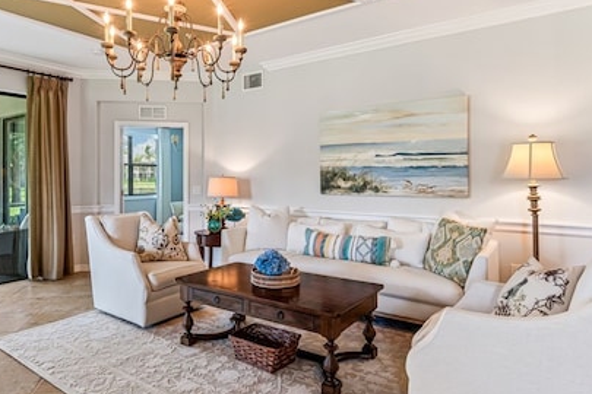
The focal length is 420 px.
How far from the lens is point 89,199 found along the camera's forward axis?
5551mm

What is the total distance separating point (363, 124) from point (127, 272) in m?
2.97

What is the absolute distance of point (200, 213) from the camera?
236 inches

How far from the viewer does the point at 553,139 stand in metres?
4.01

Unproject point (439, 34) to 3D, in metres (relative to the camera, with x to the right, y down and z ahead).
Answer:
(1.40, -1.65, 4.38)

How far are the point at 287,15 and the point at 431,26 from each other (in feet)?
4.92

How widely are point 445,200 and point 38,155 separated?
4.77 meters

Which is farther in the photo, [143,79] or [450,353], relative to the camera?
[143,79]

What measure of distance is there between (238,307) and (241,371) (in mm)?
423

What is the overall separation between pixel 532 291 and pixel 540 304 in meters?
0.09

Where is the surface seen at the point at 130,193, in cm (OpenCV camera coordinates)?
(-301, -7, 721)

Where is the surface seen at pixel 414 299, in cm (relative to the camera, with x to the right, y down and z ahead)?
(94, 84, 367)

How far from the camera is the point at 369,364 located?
3.07m

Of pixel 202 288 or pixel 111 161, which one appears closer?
pixel 202 288

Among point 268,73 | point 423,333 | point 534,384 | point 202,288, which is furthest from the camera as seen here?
point 268,73

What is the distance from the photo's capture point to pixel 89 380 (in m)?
2.59

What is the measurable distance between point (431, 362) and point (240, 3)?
3.04 m

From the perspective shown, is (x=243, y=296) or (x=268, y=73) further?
(x=268, y=73)

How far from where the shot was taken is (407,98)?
4593mm

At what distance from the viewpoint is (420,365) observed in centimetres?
224

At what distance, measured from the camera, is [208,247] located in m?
4.96

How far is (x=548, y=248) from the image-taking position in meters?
4.10

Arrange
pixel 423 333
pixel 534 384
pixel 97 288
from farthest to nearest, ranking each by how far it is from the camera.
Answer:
1. pixel 97 288
2. pixel 423 333
3. pixel 534 384
